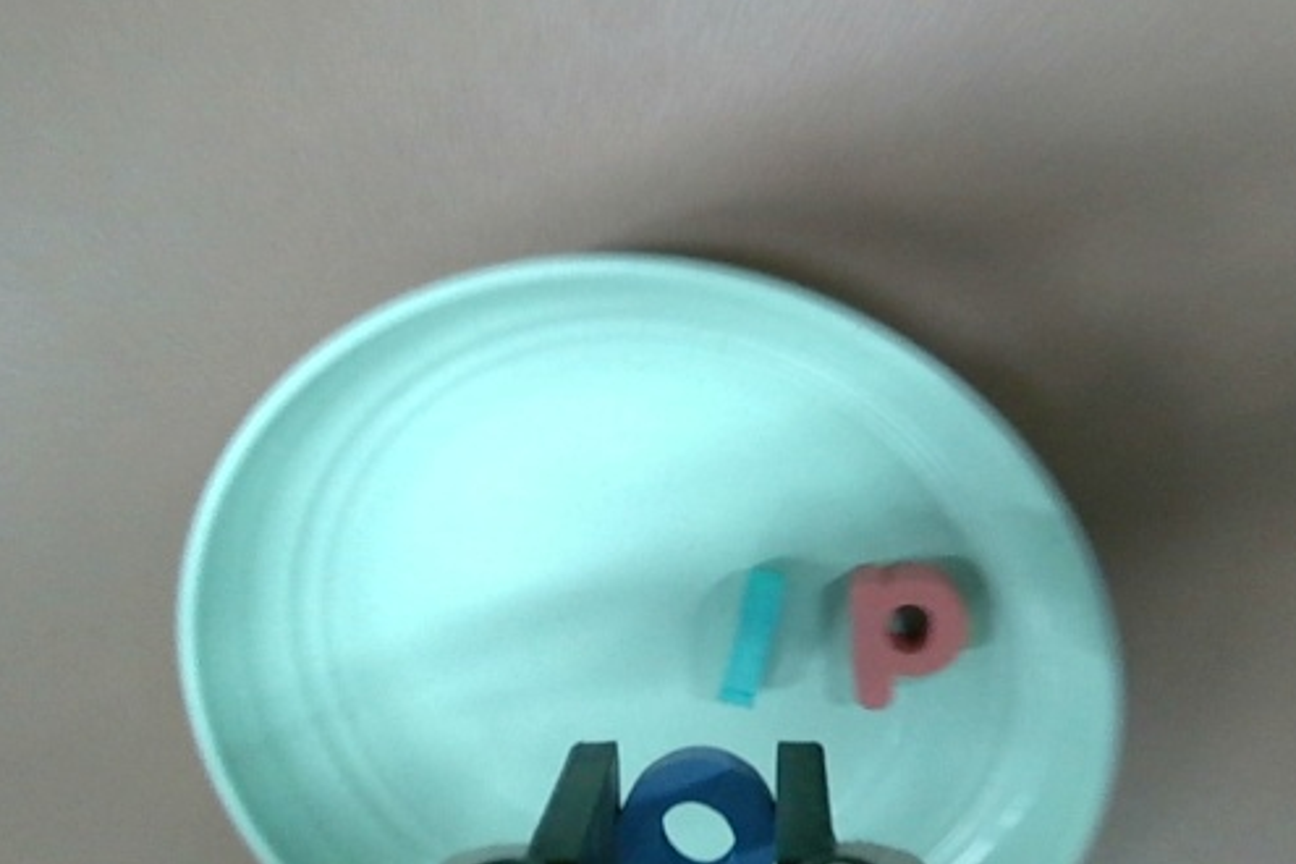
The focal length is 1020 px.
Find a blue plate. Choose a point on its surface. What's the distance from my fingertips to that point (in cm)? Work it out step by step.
Where the fingertips would meet: at (693, 800), depth ≈ 16.4 cm
Blue plate: at (477, 538), depth ≈ 22.1 cm
Forward = object depth − fingertip depth = 22.1 − 16.4 = 5.7 cm
Right of the fingertips ≈ -5.0 cm
Down from the fingertips ≈ -3.6 cm
Straight-line distance = √(forward² + right² + down²) = √(5.7² + (-5.0)² + (-3.6)²) = 8.4 cm
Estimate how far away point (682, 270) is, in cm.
18.1
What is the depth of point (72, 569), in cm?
24.1
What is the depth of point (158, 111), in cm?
20.5
